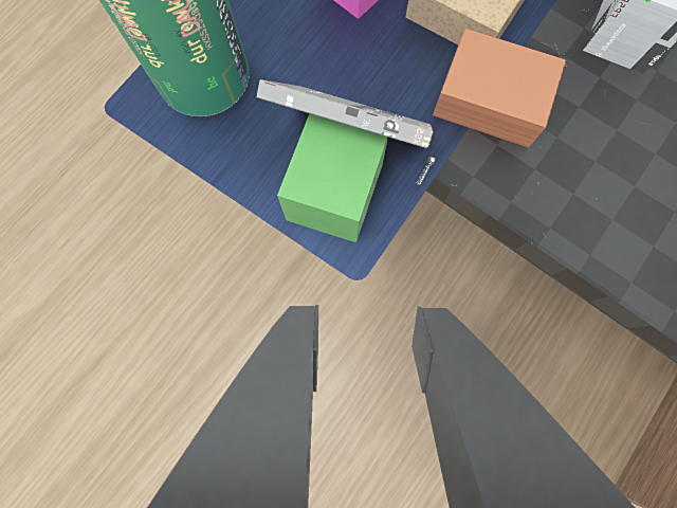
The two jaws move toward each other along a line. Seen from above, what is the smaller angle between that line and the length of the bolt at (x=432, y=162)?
approx. 61 degrees
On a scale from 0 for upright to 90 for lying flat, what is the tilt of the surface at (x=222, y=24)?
approx. 0 degrees
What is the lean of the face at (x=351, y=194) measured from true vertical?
approx. 90 degrees
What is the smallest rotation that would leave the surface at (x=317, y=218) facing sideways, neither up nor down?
approx. 0 degrees
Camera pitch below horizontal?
approx. 76 degrees
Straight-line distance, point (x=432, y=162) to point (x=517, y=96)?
approx. 6.7 cm
